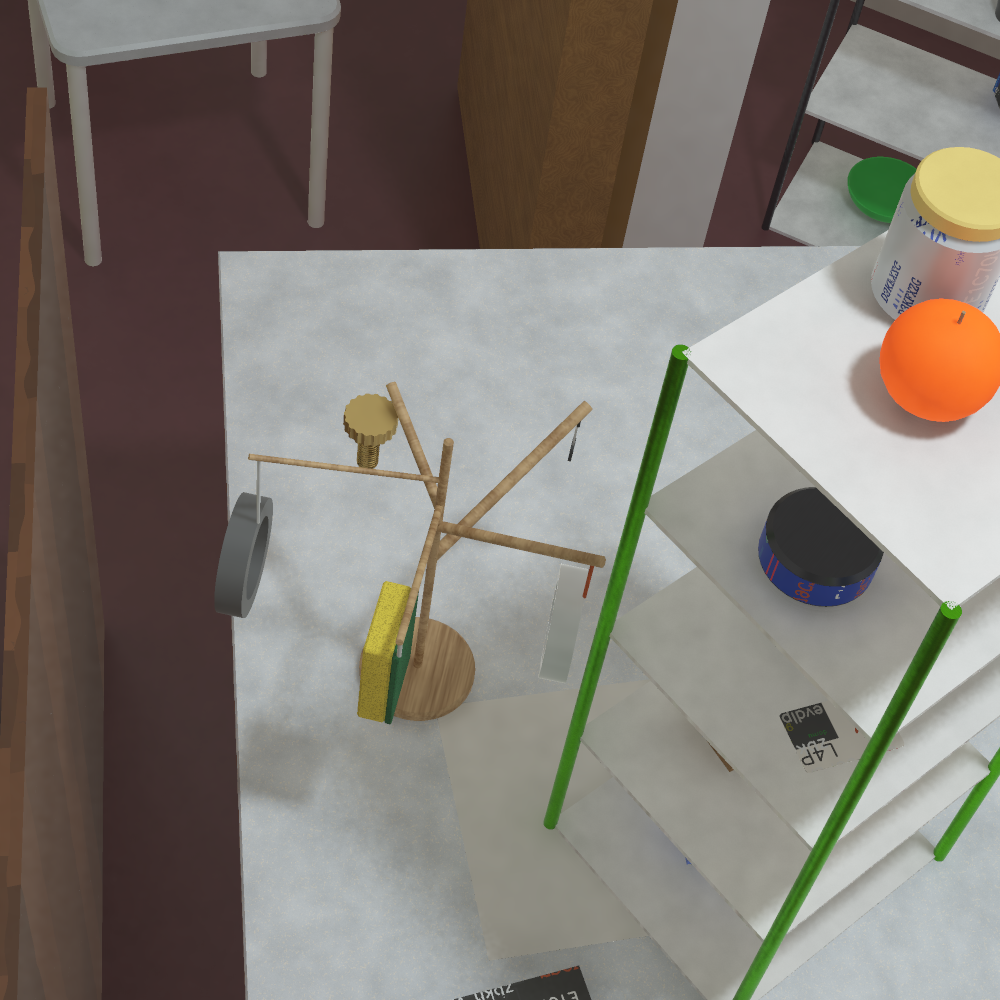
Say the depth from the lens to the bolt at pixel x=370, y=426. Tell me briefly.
Looks like 1.72 metres.
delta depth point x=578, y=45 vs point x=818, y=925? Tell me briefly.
0.74 metres.
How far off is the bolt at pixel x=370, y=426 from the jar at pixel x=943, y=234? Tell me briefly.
Straight line: 0.62 metres.
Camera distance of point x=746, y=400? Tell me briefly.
The depth is 1.27 metres.
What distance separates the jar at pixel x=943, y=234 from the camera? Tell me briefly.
Roughly 1.25 metres from the viewpoint.
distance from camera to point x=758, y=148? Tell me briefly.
Close to 3.57 metres.
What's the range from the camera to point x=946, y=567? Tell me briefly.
Depth: 1.21 metres.
